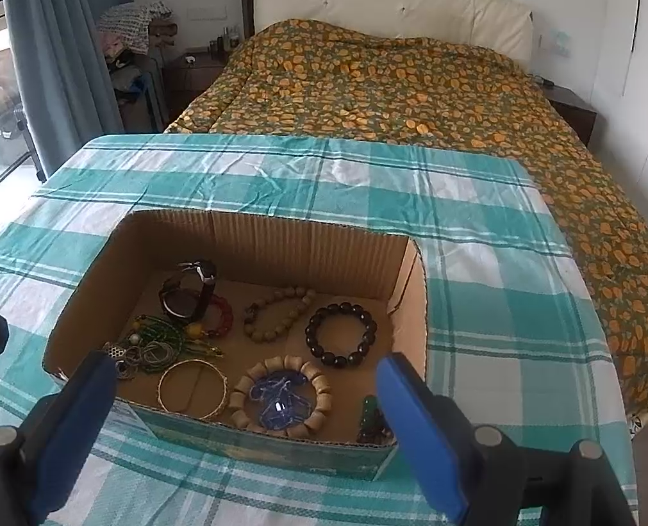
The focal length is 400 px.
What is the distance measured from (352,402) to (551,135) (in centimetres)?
164.1

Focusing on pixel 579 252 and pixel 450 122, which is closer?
pixel 579 252

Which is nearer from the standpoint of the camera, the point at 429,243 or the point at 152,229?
the point at 152,229

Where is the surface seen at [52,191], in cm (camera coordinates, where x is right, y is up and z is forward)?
(-46.1, 12.3, 55.3)

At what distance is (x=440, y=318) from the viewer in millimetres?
410

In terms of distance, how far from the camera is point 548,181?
3.857 feet

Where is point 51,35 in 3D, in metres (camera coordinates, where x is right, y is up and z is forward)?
(-1.139, 1.009, 1.197)

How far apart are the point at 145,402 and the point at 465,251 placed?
40.7 centimetres

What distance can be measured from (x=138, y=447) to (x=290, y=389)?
0.143 metres

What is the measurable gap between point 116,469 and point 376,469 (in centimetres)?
21.2

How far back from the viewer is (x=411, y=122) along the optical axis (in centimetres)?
143.4

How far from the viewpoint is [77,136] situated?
4.998ft

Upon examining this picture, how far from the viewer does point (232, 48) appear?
219.4 centimetres

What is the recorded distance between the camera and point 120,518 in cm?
23.6

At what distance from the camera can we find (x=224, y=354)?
1.156 ft

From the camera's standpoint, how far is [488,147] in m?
1.329

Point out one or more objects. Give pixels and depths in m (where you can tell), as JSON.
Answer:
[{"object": "open cardboard box", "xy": [412, 296], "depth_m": 0.346}, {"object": "gold bangle", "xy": [191, 389]}, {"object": "dark bead bracelet", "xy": [341, 336]}]

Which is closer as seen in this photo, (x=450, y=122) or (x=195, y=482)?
(x=195, y=482)
